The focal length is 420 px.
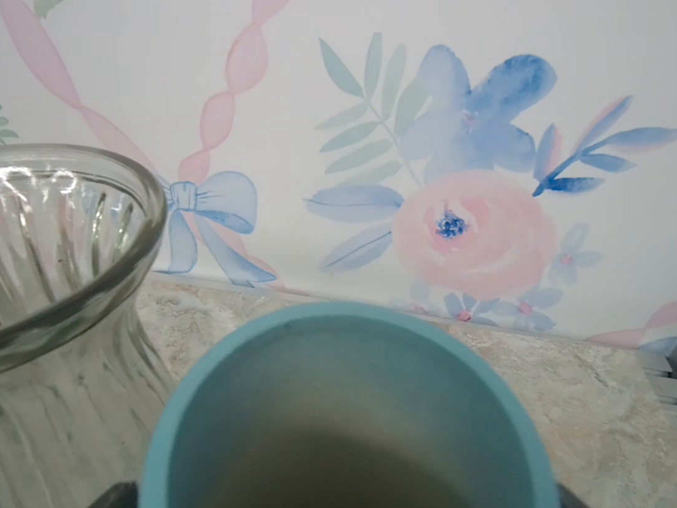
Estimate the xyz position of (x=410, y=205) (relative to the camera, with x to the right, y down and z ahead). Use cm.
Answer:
(6.3, -4.0, 37.4)

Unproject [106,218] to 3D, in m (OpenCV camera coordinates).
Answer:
(-0.075, -0.010, 0.135)

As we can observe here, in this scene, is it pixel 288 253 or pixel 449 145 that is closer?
pixel 449 145

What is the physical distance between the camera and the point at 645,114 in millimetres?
305

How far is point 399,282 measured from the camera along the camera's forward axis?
0.421 meters

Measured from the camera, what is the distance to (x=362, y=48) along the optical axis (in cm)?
31.2

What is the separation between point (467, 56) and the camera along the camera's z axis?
0.304 meters

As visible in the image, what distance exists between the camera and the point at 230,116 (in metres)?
0.354

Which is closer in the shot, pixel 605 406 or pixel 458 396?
pixel 458 396

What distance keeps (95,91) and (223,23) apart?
13.3cm

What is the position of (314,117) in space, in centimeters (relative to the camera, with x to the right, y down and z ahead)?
(-2.1, -10.4, 34.5)

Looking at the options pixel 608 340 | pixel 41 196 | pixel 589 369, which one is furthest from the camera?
pixel 608 340

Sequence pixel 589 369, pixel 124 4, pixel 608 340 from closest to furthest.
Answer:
pixel 124 4, pixel 589 369, pixel 608 340

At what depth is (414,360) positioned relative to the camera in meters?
0.098

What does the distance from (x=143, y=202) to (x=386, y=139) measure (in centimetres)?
24.5

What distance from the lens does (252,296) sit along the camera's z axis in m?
0.413

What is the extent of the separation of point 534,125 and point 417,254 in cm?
14.2

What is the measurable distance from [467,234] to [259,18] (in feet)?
0.782

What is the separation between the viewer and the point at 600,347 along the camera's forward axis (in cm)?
38.9

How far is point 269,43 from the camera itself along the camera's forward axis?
1.047ft

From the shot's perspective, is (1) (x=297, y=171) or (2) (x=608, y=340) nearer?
(1) (x=297, y=171)

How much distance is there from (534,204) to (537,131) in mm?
60

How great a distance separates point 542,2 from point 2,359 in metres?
0.332
